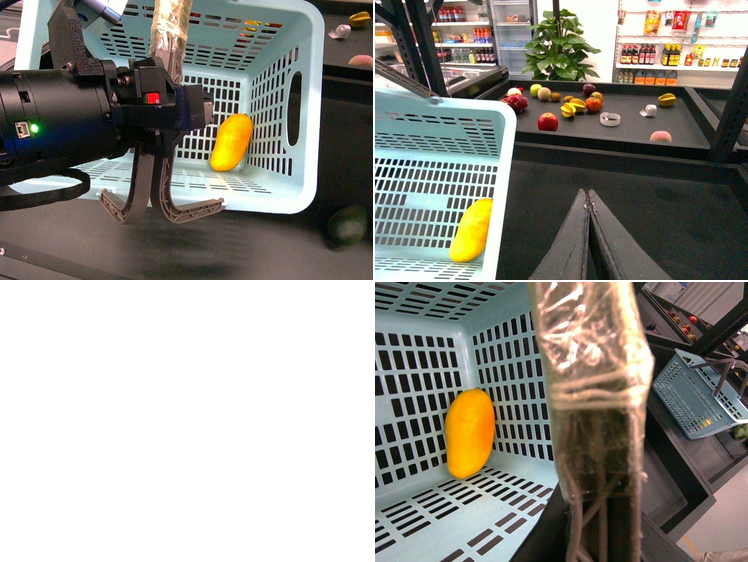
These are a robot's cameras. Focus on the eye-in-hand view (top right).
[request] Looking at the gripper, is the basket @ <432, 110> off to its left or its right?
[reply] left
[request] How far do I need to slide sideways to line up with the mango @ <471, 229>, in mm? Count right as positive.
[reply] -178
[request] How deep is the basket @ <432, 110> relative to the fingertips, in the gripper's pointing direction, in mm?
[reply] 272
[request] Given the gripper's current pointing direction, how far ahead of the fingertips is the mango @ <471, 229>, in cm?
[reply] 21.5
